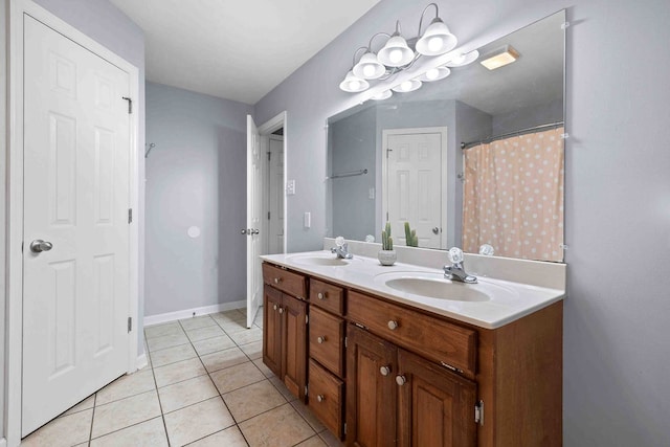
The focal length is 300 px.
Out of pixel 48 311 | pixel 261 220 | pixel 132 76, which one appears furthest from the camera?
pixel 261 220

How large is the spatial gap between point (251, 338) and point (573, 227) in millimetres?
2446

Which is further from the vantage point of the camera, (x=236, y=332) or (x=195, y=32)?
(x=236, y=332)

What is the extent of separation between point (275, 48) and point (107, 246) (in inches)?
73.9

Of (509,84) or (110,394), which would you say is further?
(110,394)

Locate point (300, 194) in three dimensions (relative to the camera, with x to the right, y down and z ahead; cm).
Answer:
(-31, -26, 267)

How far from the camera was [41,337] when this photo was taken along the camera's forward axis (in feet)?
4.89

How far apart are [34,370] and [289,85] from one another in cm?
267

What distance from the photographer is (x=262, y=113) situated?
3400 millimetres

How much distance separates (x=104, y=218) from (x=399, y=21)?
2.13 metres

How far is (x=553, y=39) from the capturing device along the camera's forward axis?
113cm

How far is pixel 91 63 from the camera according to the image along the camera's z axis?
175cm

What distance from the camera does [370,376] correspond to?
1.15 meters

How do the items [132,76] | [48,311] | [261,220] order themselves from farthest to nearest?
[261,220]
[132,76]
[48,311]

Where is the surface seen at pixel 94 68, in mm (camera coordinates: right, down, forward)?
(-1427, -920, 1769)

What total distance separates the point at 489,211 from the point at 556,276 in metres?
0.37

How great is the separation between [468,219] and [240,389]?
5.45 ft

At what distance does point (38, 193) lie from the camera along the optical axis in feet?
4.83

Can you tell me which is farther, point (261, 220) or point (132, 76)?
point (261, 220)

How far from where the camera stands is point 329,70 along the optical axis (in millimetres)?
2309

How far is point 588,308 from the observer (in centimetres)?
105

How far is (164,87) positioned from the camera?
301 centimetres

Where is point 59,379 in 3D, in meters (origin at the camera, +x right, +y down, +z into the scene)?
(-1.46, 0.83, 1.58)
